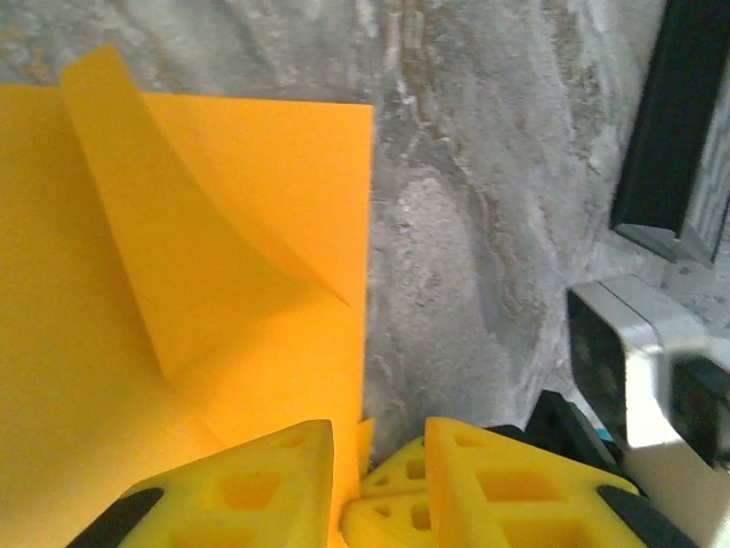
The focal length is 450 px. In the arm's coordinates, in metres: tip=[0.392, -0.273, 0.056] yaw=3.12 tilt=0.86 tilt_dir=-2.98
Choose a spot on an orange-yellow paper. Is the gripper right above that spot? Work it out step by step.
Orange-yellow paper: at (140, 387)
Where the gripper would land: (274, 384)
Gap right in the picture ≈ -0.030 m
Gap up in the picture ≈ 0.012 m
Picture right, in the arm's axes = (cos(yaw), sin(yaw)) = (cos(3.12), sin(3.12)) = (-1.000, 0.022)
Picture up, in the arm's axes = (-sin(yaw), cos(yaw)) = (-0.022, -1.000)
Move = gap right * picture right + gap up * picture up = -0.030 * (-1.000, 0.022) + 0.012 * (-0.022, -1.000) = (0.030, -0.013) m
New position = tip + move = (0.392, -0.273) + (0.030, -0.013) = (0.422, -0.286) m
Length of the move = sqrt(0.030^2 + (-0.013)^2) = 0.033 m
Lined up (within 0.02 m)? 0.033 >= 0.02, so no
